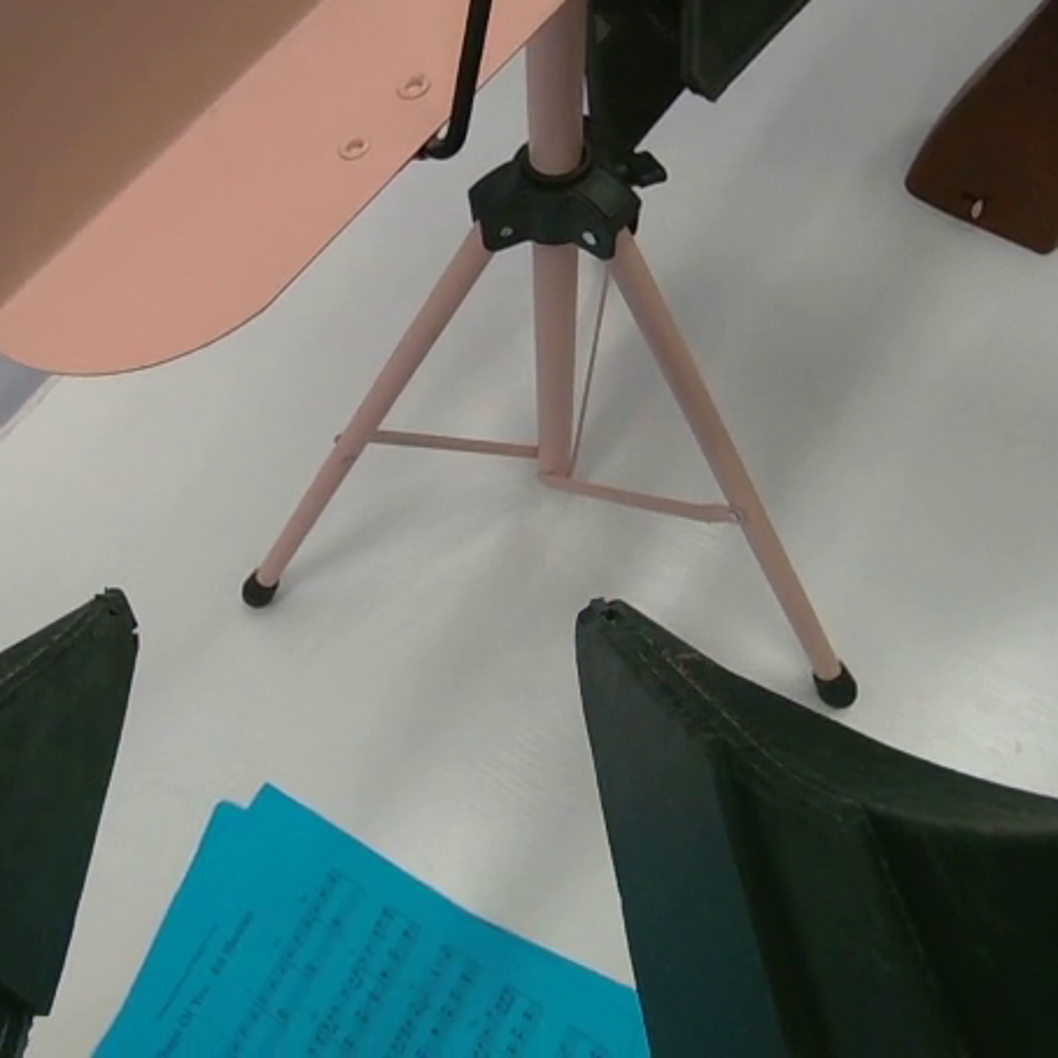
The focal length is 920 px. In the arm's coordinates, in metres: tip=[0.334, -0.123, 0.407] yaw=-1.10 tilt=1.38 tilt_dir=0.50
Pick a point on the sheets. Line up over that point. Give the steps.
Sheets: at (367, 968)
Going straight down, the gripper lands at: (508, 888)
Gap right in the picture ≈ -0.077 m
Gap up in the picture ≈ -0.038 m
Picture right, in the arm's axes = (cos(yaw), sin(yaw)) = (cos(-1.10), sin(-1.10)) = (0.454, -0.891)
Picture up, in the arm's axes = (-sin(yaw), cos(yaw)) = (0.891, 0.454)
Move = gap right × picture right + gap up × picture up = -0.077 × (0.454, -0.891) + (-0.038) × (0.891, 0.454) = (-0.069, 0.051) m
New position = tip + move = (0.334, -0.123) + (-0.069, 0.051) = (0.265, -0.072) m
Distance to move = √((-0.069)² + 0.051²) = 0.086 m
Already lined up (within 0.02 m)? 0.086 ≥ 0.02, so no
